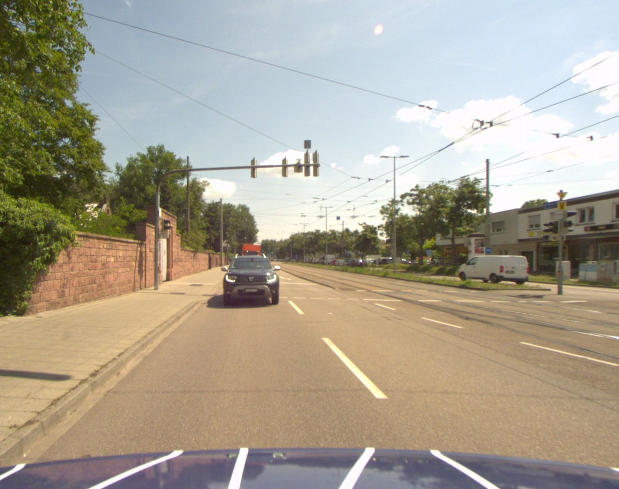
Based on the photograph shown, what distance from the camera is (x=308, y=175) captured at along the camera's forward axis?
1678 centimetres

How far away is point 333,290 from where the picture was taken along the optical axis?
20174 millimetres

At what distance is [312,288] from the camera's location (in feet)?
65.7

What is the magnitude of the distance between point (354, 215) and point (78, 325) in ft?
100

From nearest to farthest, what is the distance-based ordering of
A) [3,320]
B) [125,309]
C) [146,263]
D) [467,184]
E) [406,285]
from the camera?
[3,320] → [125,309] → [146,263] → [406,285] → [467,184]

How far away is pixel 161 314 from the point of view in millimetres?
9380

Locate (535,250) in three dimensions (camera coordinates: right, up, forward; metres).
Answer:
(23.47, -0.85, 45.09)

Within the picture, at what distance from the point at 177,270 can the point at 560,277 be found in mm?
27964

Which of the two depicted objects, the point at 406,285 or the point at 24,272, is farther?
the point at 406,285

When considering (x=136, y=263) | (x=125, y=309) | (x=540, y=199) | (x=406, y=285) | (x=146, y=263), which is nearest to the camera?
(x=125, y=309)

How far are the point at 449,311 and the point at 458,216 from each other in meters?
34.0

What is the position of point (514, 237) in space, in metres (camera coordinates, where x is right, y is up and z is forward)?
(21.48, 0.63, 45.29)

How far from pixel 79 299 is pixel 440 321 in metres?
9.90

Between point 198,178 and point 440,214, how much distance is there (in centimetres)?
3756

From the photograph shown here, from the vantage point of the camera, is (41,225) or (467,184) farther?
(467,184)

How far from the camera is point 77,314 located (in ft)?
27.8

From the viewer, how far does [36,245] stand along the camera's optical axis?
22.2ft

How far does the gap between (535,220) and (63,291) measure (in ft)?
146

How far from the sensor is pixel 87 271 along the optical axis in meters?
9.90

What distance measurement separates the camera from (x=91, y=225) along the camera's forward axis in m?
14.0

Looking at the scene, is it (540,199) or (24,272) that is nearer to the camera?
(24,272)

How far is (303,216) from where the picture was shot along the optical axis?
35.5 meters

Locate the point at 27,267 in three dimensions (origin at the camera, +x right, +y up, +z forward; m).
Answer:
(-5.94, -0.46, 6.88)
